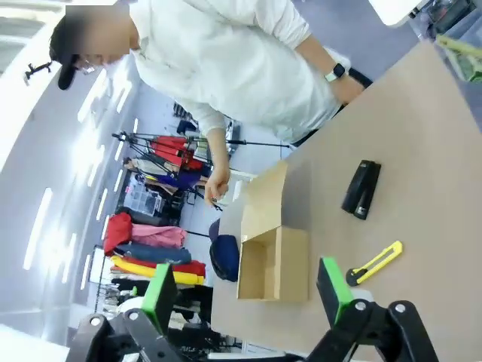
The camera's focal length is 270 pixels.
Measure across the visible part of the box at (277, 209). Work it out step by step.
Real size ≈ 41.1 cm
Edges: (272, 300), (280, 161)
Apparent size = √((280 - 272)² + (300 - 161)²) = 139 px
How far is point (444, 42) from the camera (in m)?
0.73
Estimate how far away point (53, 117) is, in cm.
278.1
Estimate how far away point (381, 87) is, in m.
0.54
